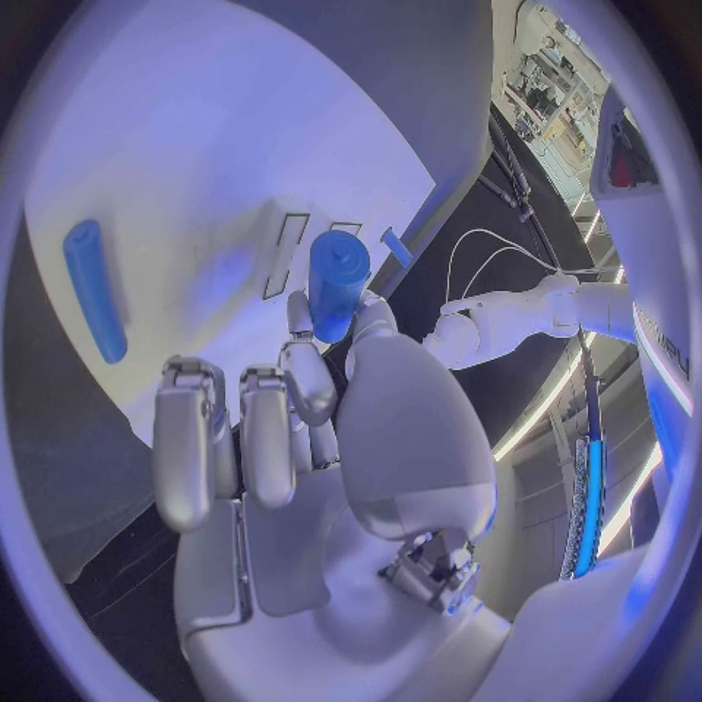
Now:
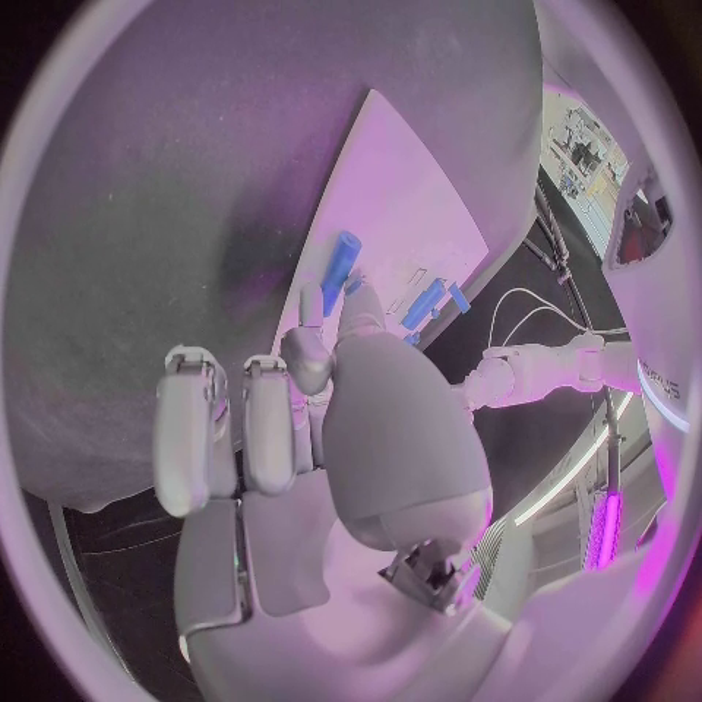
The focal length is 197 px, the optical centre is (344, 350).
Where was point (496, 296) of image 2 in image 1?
[452, 239]
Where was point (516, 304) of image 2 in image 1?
[476, 247]
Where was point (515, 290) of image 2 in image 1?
[473, 231]
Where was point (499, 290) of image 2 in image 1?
[455, 232]
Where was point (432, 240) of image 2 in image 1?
[312, 164]
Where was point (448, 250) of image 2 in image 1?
[361, 180]
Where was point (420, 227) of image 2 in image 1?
[265, 142]
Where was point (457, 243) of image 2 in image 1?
[375, 168]
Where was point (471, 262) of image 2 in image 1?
[412, 199]
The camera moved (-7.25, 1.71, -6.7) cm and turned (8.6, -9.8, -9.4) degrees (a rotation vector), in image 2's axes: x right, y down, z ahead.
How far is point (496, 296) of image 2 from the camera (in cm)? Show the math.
In image 1: (452, 239)
Lens distortion: too large to triangulate
Depth by eye ≈ 62.4 cm
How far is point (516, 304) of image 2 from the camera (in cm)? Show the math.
In image 1: (476, 247)
Lens distortion: too large to triangulate
Depth by eye ≈ 56.9 cm
